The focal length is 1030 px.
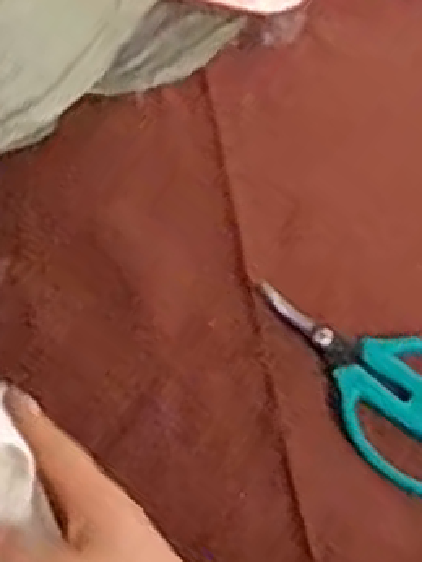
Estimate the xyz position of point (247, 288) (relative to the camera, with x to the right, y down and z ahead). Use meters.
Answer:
(0.021, 0.004, 0.616)

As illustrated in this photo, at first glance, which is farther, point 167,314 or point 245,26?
point 245,26

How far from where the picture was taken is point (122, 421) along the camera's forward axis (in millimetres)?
574

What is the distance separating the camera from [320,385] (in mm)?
585

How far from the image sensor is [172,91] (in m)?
0.694

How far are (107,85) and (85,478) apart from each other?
0.995 ft

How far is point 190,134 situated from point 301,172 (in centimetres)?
7.8

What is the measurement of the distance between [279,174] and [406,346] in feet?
0.492

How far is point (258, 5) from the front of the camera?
0.734 metres

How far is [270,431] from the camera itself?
0.570 m

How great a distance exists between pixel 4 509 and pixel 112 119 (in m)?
0.280

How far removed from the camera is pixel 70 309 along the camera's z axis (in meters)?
0.603

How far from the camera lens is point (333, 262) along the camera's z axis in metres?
0.651

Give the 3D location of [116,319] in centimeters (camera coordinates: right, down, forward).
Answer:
(-5.6, 2.2, 60.4)

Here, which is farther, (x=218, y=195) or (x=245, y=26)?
(x=245, y=26)

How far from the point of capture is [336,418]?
0.576m

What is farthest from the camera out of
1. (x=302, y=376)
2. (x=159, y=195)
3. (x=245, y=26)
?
(x=245, y=26)

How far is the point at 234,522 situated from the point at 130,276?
0.157 meters

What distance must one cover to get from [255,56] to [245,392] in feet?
0.857

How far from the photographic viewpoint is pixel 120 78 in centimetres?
69.1

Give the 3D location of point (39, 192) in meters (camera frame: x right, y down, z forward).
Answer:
(-0.107, -0.055, 0.635)

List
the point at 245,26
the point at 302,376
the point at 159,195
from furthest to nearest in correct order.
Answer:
1. the point at 245,26
2. the point at 159,195
3. the point at 302,376
